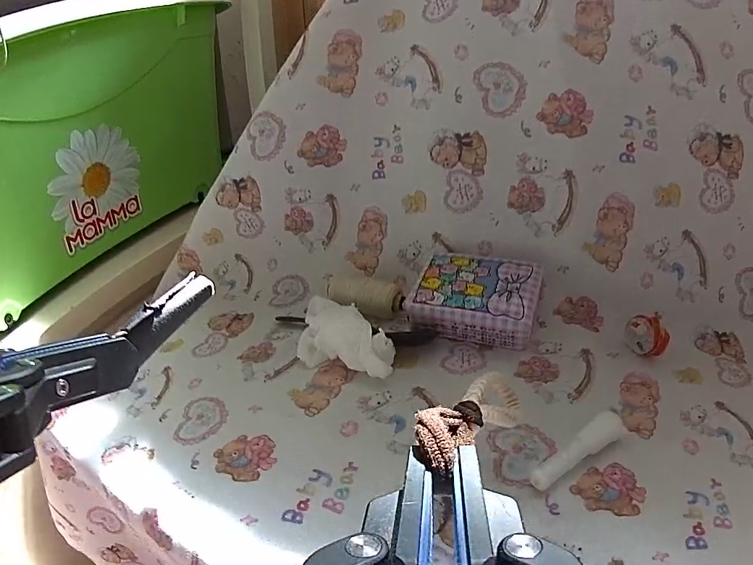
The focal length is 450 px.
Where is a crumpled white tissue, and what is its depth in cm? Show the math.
Pixel: (346, 341)
Opposite edges: (343, 364), (353, 308)
Size in pixels = √((353 − 343)² + (364 − 308)²) = 57 px
Physical size ≈ 3.2 cm
Depth = focal length × physical size / size in pixels = 450 × 3.2 / 57 = 25.3 cm
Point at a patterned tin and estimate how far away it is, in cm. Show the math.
Pixel: (476, 299)
Opposite edges: (411, 291), (537, 308)
Size in pixels = √((537 − 411)² + (308 − 291)²) = 127 px
Physical size ≈ 7.4 cm
Depth = focal length × physical size / size in pixels = 450 × 7.4 / 127 = 26.2 cm
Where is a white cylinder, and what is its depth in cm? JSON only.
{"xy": [580, 445], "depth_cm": 18.6}
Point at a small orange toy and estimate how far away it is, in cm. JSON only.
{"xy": [645, 332], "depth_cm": 23.4}
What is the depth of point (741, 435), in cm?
18.9
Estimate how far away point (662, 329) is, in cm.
23.5
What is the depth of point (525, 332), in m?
0.24
